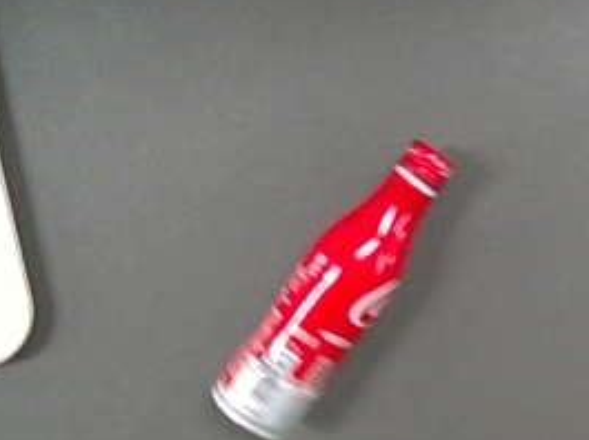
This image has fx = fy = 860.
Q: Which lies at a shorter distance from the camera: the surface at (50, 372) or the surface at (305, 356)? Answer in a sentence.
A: The surface at (305, 356) is in front.
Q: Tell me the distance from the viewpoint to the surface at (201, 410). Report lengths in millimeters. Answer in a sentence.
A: The camera is 540 millimeters from the surface at (201, 410).
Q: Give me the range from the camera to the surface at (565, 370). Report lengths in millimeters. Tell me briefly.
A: 492 millimeters, roughly.
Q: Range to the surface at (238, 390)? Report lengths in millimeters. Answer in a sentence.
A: Its depth is about 489 millimeters.
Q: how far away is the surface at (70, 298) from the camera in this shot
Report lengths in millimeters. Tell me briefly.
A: 556 millimeters.
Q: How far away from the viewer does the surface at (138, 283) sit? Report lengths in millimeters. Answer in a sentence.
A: It's roughly 547 millimeters from the lens.
